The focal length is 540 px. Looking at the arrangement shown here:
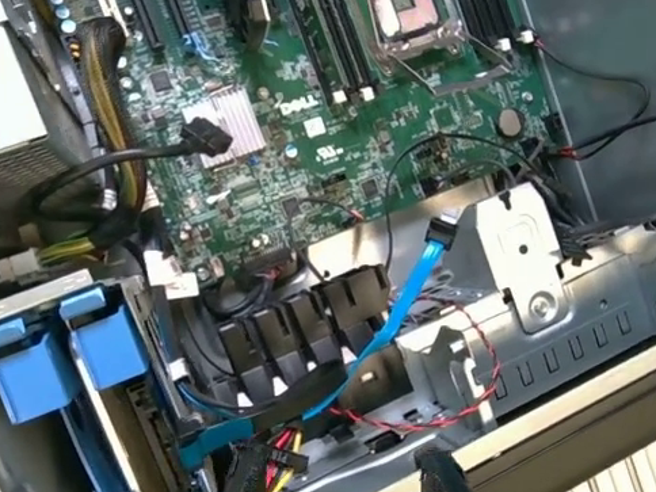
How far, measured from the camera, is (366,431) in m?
0.292

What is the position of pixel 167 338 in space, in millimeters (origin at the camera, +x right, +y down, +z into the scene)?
(-85, 49, 277)

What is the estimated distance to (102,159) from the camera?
25.2 cm

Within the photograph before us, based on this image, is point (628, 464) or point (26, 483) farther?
point (628, 464)

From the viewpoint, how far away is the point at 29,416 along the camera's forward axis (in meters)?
0.197

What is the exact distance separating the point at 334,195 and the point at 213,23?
0.467 ft

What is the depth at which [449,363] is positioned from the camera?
0.271 metres

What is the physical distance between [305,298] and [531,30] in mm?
278

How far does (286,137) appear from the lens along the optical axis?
371 millimetres

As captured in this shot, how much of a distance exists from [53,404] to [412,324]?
199mm

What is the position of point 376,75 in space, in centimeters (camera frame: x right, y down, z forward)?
(3.4, -12.3, 38.9)

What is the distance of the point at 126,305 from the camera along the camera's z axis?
0.213 metres

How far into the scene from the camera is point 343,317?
0.299m

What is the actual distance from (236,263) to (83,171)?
131mm

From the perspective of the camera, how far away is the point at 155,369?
218mm

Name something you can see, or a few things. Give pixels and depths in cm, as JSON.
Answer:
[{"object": "motherboard", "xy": [313, 133], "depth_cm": 37.6}]

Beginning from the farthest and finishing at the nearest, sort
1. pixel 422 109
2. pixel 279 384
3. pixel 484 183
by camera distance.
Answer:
pixel 484 183 → pixel 422 109 → pixel 279 384

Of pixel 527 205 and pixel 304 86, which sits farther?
pixel 304 86
